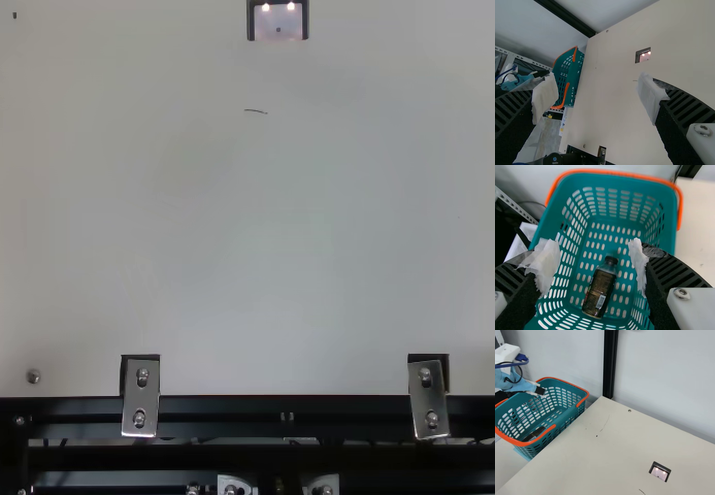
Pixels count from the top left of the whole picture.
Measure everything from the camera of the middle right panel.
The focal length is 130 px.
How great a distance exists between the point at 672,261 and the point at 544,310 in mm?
308

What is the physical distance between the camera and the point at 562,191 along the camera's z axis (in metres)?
0.310

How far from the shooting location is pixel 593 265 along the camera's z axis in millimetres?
445

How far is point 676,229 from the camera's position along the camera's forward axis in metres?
0.243

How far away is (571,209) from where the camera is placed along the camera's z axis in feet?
1.166

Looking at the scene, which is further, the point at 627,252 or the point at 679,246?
the point at 627,252

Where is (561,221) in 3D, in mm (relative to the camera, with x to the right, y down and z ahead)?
(-107, -58, 328)

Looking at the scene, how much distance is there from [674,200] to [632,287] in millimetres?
270

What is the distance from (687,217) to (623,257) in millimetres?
212

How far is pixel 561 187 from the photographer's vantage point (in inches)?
12.08

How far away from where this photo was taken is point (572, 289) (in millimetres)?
424

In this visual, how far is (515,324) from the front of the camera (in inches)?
2.93

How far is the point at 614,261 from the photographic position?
386mm

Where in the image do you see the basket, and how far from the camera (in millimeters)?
(557, 196), 298 millimeters

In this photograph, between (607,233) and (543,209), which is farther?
(543,209)

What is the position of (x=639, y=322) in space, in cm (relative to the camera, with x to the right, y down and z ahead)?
(7.9, 17.7, 30.6)

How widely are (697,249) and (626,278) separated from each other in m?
0.211

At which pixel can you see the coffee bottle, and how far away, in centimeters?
[599,292], 34.6 centimeters

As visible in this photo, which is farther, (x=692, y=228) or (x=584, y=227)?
(x=584, y=227)
